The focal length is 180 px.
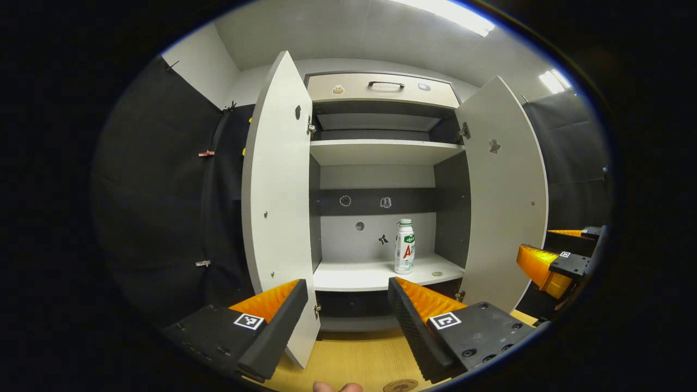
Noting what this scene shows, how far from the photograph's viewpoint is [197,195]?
703 millimetres

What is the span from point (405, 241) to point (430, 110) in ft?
1.650

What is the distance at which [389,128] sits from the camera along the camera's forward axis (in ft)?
2.243

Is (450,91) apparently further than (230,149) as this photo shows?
No

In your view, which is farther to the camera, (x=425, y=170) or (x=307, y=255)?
(x=425, y=170)

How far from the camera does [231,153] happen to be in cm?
86.1

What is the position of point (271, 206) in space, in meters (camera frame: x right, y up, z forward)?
(-0.106, -0.011, 0.225)

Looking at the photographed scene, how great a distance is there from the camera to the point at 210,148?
803mm

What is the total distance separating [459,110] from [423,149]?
0.213m

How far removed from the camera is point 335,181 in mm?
696

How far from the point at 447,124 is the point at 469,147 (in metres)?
0.165

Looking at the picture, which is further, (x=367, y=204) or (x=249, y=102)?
(x=249, y=102)

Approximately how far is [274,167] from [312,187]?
1.059ft

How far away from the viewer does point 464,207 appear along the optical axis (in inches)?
18.48

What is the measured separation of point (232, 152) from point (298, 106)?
81.3cm

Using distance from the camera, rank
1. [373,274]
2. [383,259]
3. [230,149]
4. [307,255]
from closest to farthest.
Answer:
[307,255] → [373,274] → [383,259] → [230,149]

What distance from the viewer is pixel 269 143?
0.704 ft

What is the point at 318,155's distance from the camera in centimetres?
55.9

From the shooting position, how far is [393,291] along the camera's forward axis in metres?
0.128

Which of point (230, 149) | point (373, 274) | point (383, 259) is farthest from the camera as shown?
point (230, 149)

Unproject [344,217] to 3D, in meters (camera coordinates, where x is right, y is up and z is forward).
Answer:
(-0.013, -0.082, 0.688)

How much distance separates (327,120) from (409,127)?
0.341 metres

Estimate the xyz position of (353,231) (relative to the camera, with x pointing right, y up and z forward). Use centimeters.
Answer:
(2.4, -14.4, 68.6)
